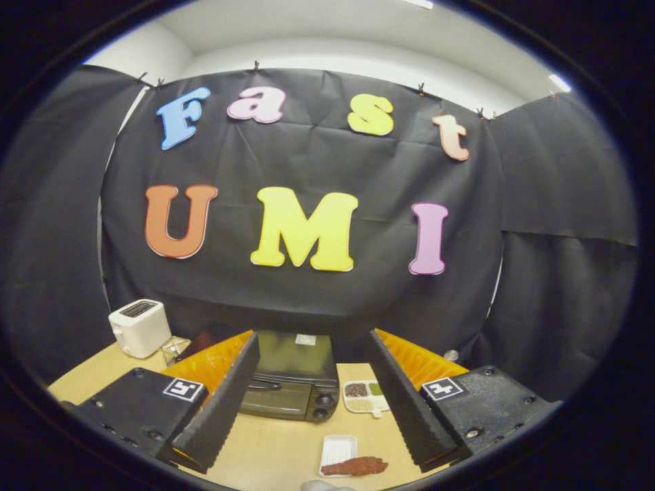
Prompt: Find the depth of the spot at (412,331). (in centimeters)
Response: approx. 78.2 cm

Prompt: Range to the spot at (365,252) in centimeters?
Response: approx. 77.1 cm

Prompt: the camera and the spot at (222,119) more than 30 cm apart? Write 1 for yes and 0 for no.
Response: 1

